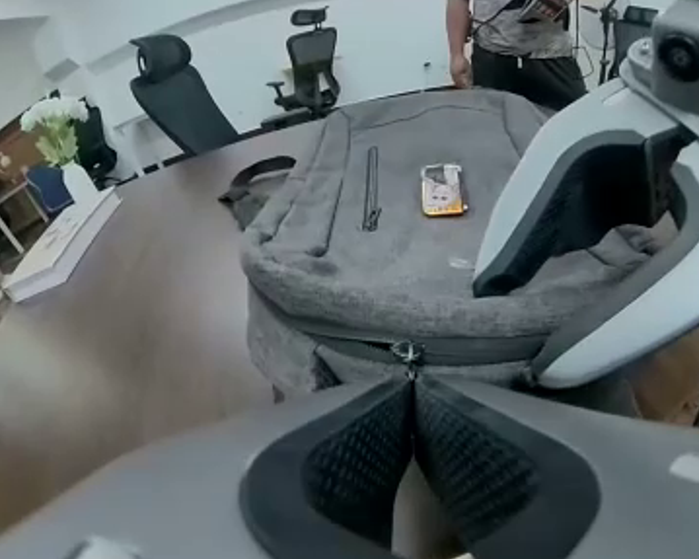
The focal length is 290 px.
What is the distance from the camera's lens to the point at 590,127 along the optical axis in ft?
0.268

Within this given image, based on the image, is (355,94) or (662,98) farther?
(355,94)

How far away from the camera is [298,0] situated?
2186 millimetres

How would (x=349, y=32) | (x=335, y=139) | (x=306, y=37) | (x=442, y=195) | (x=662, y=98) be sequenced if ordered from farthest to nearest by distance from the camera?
(x=349, y=32)
(x=306, y=37)
(x=335, y=139)
(x=442, y=195)
(x=662, y=98)

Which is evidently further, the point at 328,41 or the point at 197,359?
the point at 328,41

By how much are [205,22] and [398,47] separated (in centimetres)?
206.8

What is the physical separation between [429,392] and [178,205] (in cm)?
54.0

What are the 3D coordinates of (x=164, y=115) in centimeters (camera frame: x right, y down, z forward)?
(-63.8, -51.4, 83.4)

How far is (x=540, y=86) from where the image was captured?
79.9cm

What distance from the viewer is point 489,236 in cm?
11.7

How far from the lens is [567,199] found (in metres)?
0.098

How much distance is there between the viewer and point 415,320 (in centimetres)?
12.2

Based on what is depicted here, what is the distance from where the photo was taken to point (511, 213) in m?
0.110

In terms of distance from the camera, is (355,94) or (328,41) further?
(355,94)

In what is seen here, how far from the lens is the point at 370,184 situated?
293 mm

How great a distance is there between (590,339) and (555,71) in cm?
123.1

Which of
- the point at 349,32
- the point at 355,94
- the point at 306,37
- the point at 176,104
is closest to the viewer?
the point at 176,104

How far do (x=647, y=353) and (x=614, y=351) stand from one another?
0.011m

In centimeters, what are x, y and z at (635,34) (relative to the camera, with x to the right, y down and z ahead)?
(217.7, -188.4, 111.9)

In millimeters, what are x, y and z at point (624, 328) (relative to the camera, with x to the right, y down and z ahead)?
(83, 18, 68)

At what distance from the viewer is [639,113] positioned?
65 millimetres

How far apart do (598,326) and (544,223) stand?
1.87 inches

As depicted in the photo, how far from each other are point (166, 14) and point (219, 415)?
11.796ft
